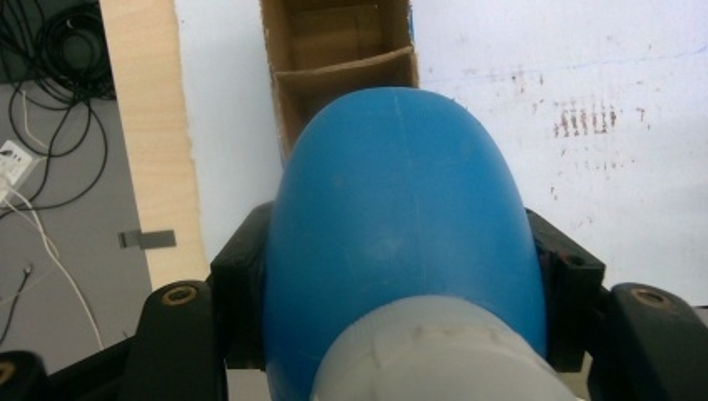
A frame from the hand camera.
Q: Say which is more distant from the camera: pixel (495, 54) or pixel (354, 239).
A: pixel (495, 54)
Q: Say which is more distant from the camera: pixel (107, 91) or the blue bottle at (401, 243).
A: pixel (107, 91)
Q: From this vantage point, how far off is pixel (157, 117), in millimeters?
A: 427 mm
